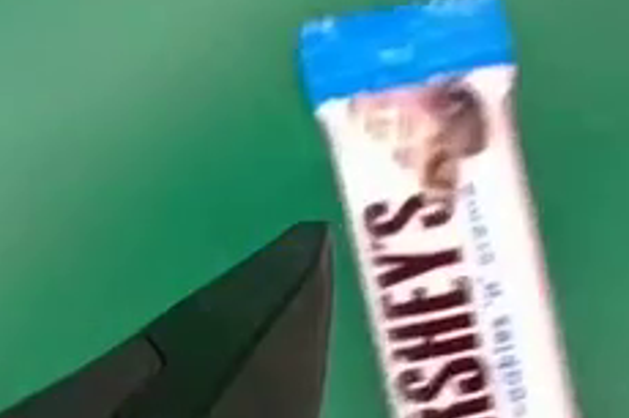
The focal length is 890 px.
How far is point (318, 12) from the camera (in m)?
0.142
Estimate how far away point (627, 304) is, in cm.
15.3
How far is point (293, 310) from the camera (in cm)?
8.5
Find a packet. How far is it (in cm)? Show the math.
Pixel: (406, 66)
Edges: (373, 323), (544, 287)
Apparent span = √((544 - 373)² + (323 - 287)²) = 175 px
Actual span ≈ 2.7 cm
Distance from the camera = focal length × actual span / apparent span = 890 × 2.7 / 175 = 13.7 cm
